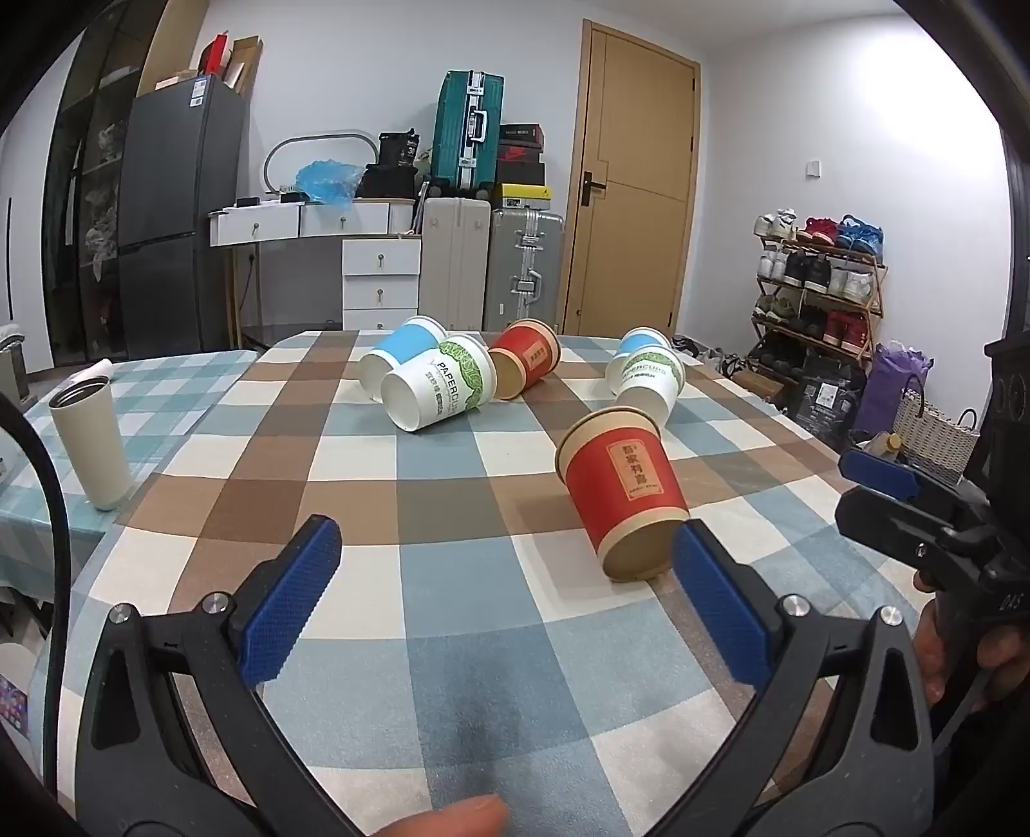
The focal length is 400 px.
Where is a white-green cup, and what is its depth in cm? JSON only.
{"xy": [449, 379], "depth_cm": 33.1}
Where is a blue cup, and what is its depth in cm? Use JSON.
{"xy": [420, 332], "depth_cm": 39.5}
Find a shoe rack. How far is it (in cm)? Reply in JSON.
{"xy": [759, 324], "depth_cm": 185.3}
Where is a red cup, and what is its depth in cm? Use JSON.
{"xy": [613, 466], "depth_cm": 20.9}
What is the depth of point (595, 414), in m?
0.240
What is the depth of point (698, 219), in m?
2.613
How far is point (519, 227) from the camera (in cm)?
171.0
